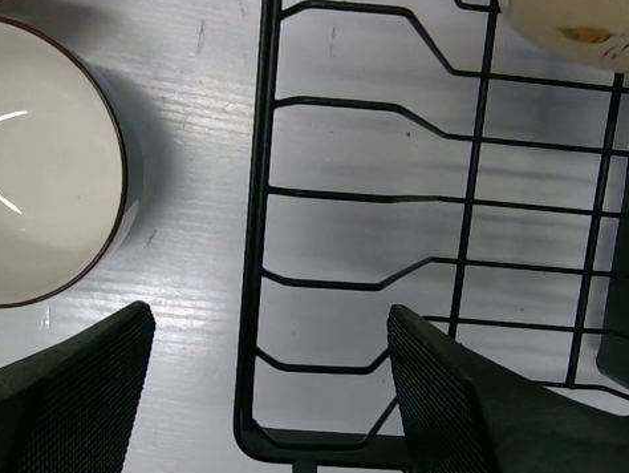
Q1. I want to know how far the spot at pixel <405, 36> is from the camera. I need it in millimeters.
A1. The camera is 261 millimeters from the spot at pixel <405, 36>.

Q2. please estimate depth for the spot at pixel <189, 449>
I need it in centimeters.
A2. It's roughly 28.1 centimeters from the lens.

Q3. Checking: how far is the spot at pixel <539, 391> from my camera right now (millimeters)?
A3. I'd estimate 87 millimeters.

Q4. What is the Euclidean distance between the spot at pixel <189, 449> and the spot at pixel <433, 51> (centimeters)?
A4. Best guess: 24.7 centimeters.

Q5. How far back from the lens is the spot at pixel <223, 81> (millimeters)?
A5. 258 millimeters or so.

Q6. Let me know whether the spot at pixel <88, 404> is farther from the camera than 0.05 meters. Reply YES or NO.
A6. YES

